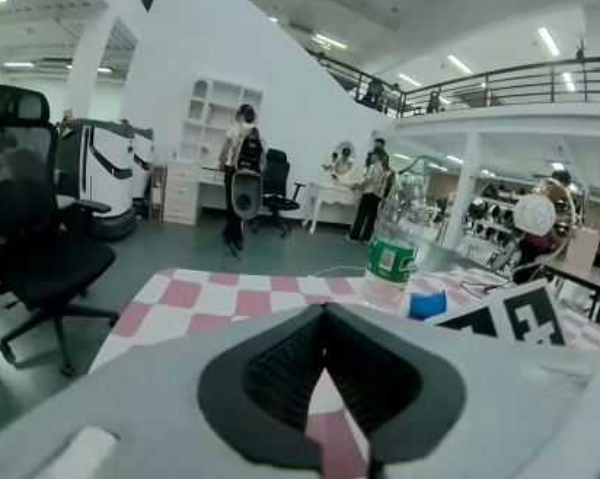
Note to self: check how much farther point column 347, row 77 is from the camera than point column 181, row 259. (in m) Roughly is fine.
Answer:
2.6 m
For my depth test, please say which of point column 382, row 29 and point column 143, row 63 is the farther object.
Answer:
point column 382, row 29
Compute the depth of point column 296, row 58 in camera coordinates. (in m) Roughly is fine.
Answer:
2.6 m
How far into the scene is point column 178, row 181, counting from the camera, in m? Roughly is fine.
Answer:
2.4 m
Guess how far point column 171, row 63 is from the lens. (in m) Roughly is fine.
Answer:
2.2 m
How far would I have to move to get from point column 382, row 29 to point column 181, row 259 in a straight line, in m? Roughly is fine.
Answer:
7.8 m
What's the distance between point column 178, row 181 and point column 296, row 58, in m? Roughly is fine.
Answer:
2.4 m
